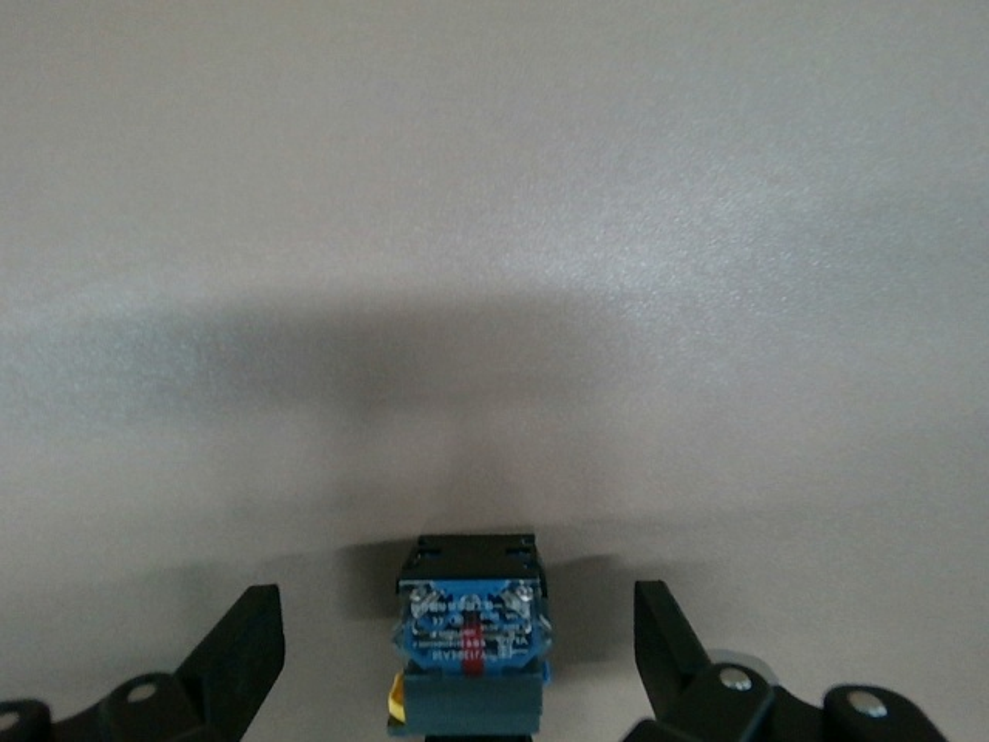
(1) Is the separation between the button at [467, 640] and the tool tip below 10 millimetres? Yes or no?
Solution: No
